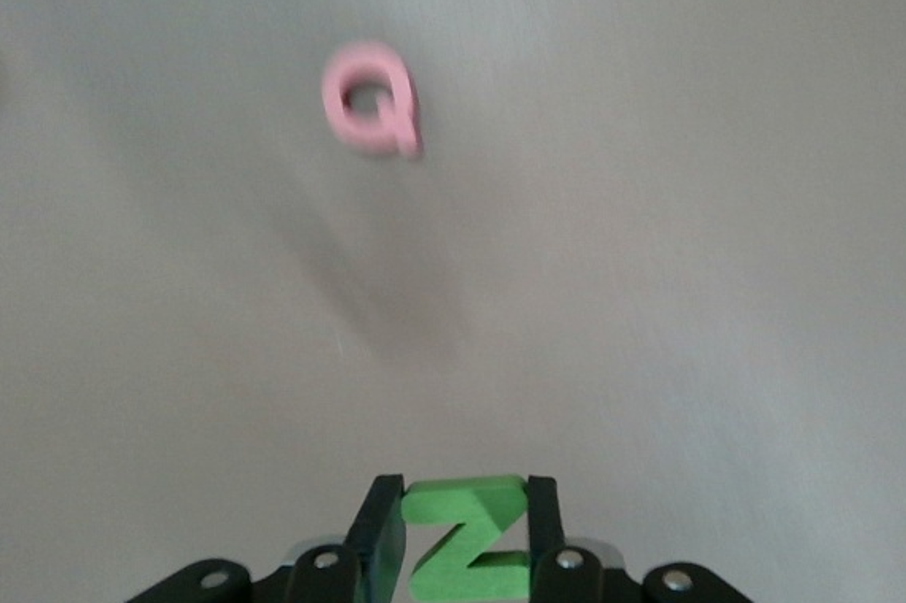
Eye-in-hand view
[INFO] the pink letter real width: 3.3 centimeters
